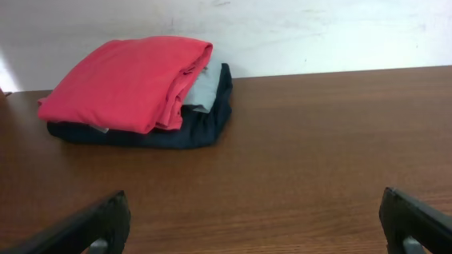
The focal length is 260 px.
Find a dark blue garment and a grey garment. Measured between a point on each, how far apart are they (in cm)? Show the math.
Dark blue garment: pixel (198, 134), depth ≈ 38.7 cm
Grey garment: pixel (202, 94), depth ≈ 40.0 cm
Difference across the image ≈ 6.0 cm
Depth difference = 40.0 − 38.7 = 1.3 cm
Distance = √(difference across the image² + depth difference²) = √(6.0² + 1.3²) = 6.1 cm
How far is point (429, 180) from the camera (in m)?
0.321
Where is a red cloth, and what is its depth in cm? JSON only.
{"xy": [122, 91], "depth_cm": 38.0}
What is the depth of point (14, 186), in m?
0.346
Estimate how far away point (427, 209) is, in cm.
7.4
